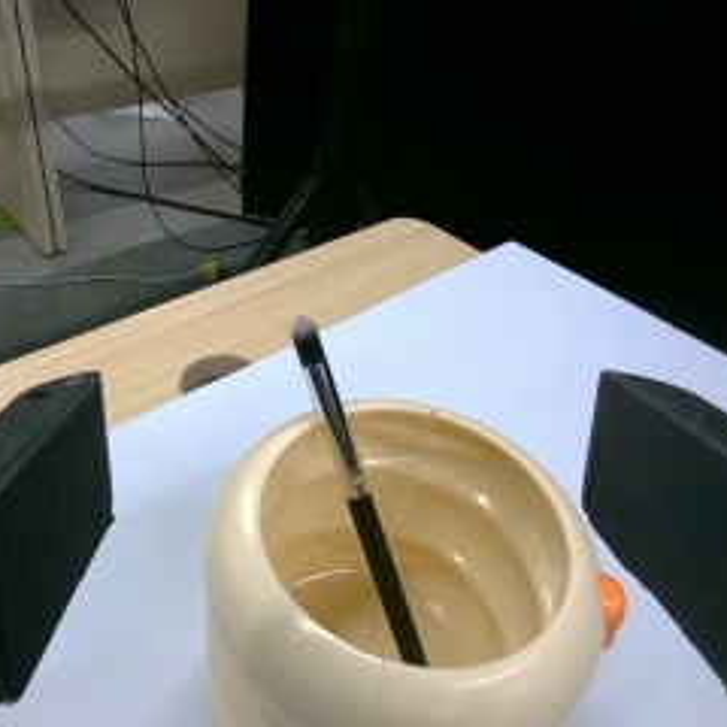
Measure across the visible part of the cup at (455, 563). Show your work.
True size ≈ 9.2 cm
Edges: (207, 563), (595, 563)
Size in pixels = 595 - 207 = 388 px
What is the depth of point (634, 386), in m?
0.090
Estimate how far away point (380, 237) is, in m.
0.511
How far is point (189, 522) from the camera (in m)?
0.273
